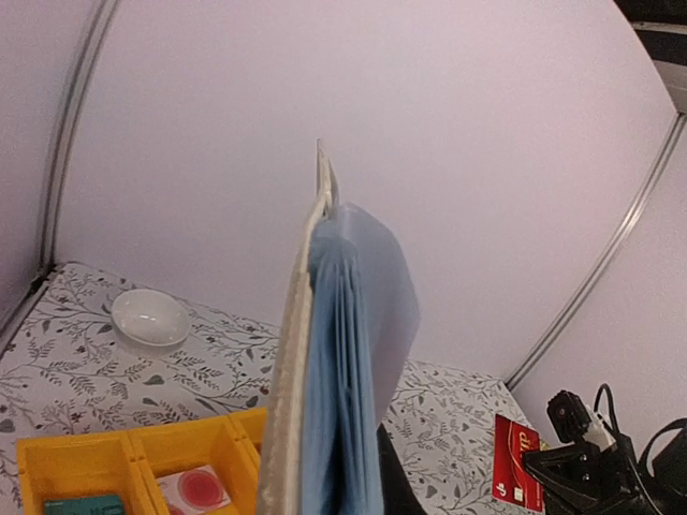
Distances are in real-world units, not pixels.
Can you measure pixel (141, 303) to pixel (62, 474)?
289 mm
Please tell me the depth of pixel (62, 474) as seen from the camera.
252 mm
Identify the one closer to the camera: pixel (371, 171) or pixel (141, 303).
pixel (141, 303)
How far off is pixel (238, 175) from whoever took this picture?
554 mm
